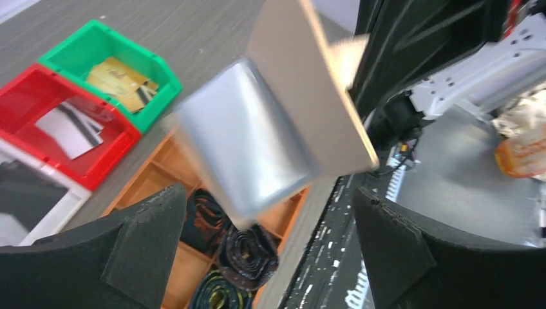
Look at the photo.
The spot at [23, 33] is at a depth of 51.8 cm.
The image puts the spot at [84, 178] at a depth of 40.7 cm.
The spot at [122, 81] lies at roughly 51.9 cm from the camera.
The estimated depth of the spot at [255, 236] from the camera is 44.1 cm.
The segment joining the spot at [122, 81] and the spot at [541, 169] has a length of 93.2 cm.
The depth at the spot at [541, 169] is 64.1 cm.
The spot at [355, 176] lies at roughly 59.0 cm from the camera.
